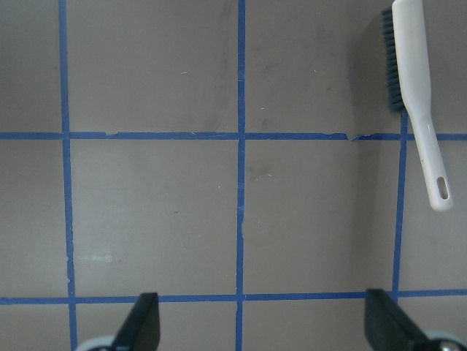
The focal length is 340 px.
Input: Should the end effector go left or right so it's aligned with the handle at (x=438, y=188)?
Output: right
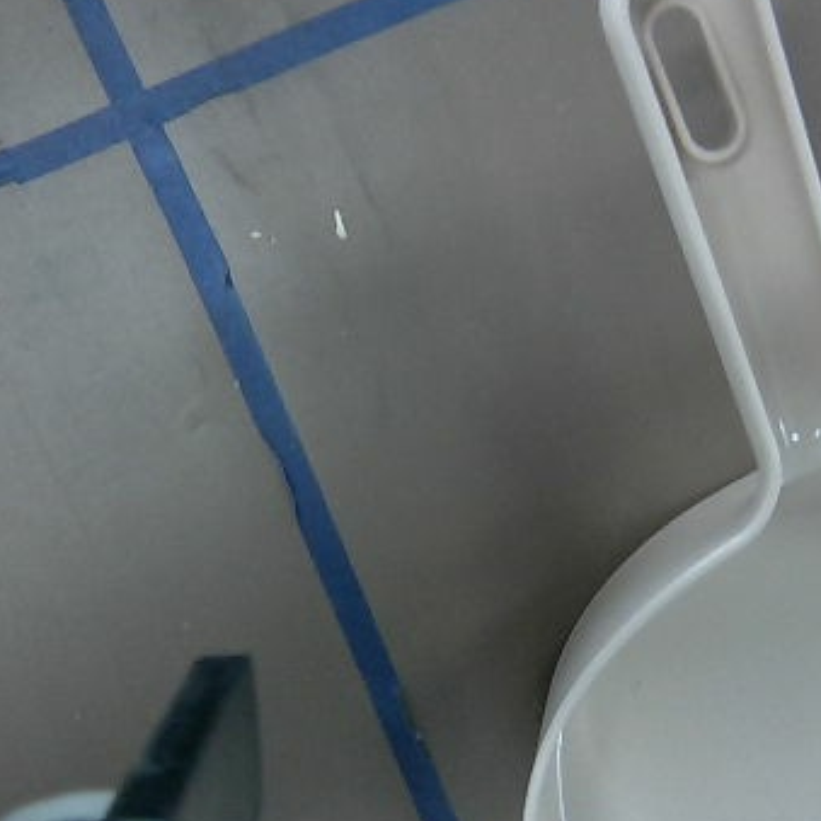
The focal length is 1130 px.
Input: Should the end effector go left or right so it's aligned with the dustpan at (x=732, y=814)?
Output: right
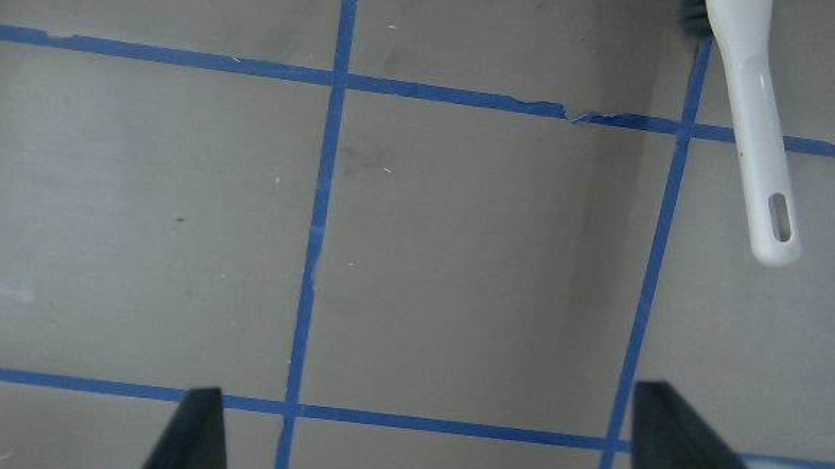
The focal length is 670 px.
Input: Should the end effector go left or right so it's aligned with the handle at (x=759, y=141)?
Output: right
